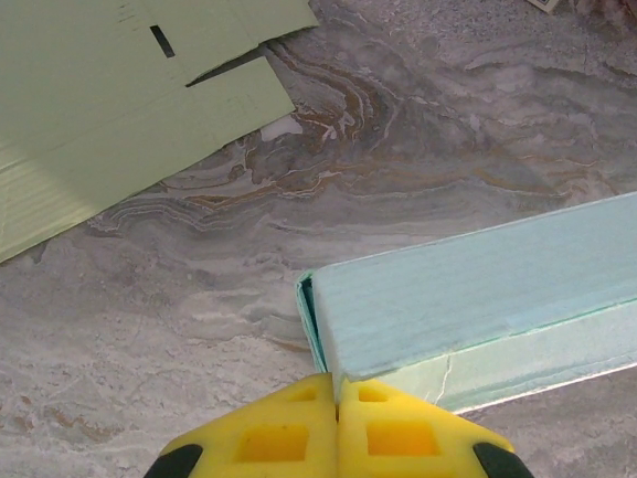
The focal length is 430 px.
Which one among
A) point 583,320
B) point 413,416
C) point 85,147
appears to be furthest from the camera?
point 85,147

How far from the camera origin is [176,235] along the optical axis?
0.21 meters

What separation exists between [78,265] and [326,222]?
12.1 cm

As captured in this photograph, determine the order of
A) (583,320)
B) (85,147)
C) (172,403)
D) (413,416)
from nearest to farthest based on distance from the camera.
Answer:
(413,416), (583,320), (172,403), (85,147)

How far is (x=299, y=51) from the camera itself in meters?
0.24

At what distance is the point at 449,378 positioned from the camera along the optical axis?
0.09 meters

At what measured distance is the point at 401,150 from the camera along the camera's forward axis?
226mm

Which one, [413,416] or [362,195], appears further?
[362,195]

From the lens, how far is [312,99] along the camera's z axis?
231mm

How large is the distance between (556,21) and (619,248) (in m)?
0.20

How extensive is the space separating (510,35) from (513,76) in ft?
0.09

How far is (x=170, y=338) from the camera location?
0.20 m

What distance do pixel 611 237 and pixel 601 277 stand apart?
0.01m

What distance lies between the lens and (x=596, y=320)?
0.09m

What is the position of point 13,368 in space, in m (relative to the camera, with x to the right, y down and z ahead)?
(-0.138, 0.059, 0.198)

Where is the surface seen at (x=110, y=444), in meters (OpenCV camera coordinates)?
(-0.092, 0.091, 0.192)

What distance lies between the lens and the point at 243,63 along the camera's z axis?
0.23 m

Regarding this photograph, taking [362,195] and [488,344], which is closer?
[488,344]

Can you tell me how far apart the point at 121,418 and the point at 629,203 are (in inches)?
8.26

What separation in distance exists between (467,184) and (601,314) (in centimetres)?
13.9

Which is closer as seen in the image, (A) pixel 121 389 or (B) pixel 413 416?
(B) pixel 413 416

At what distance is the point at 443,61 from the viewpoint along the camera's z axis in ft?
0.78

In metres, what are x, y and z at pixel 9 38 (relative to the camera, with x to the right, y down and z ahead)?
(-0.157, -0.102, 0.221)
